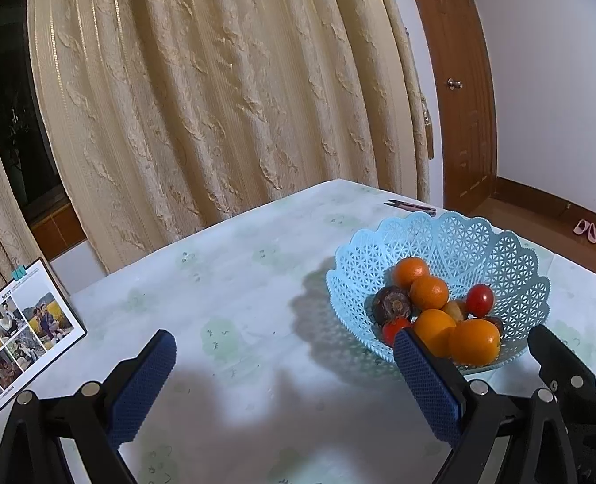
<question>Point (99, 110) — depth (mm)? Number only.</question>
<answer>449</answer>
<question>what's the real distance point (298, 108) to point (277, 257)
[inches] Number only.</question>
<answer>22.1</answer>
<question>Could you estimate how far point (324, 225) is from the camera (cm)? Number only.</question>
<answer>44.1</answer>
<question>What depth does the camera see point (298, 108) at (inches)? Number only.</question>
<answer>29.7</answer>
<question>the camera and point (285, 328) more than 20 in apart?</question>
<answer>No.</answer>
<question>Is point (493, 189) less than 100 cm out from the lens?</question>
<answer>No.</answer>
